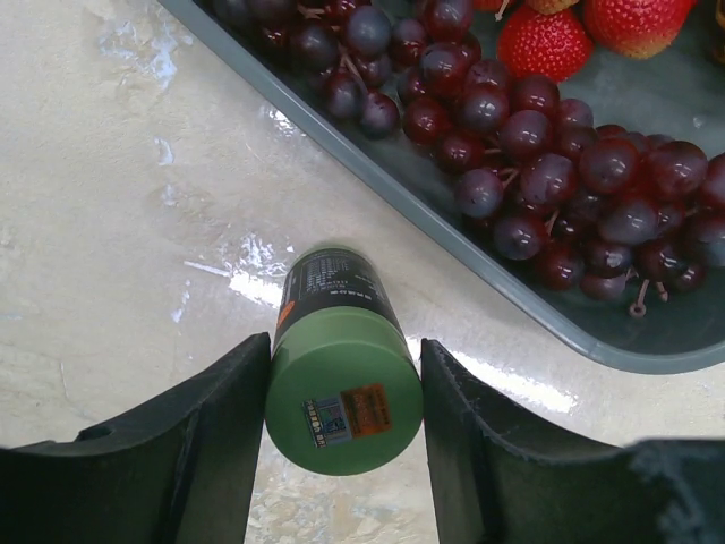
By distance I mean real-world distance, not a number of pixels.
How far is pixel (x=421, y=71) from pixel (x=130, y=210)?
16.8 cm
Which is farther out, pixel (x=684, y=31) or pixel (x=0, y=387)?
Pixel (x=0, y=387)
Tell me the distance between the camera and pixel (x=54, y=40).
22.6 cm
What is the distance between the camera and pixel (x=611, y=376)?
24.0 cm
